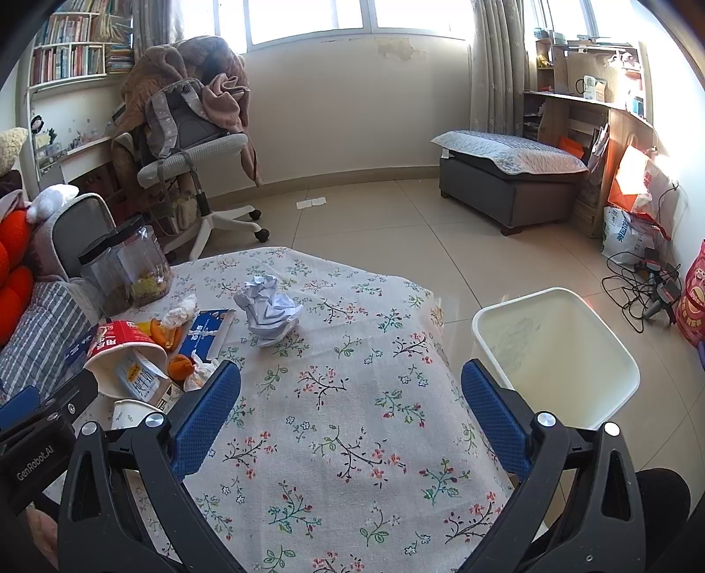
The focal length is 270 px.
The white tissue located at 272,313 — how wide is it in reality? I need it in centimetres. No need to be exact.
My estimate is 7 centimetres.
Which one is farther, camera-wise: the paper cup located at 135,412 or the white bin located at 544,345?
That would be the white bin.
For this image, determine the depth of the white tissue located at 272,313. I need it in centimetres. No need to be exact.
About 33 centimetres.
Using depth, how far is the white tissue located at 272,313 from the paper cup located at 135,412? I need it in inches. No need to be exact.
About 8 inches apart.
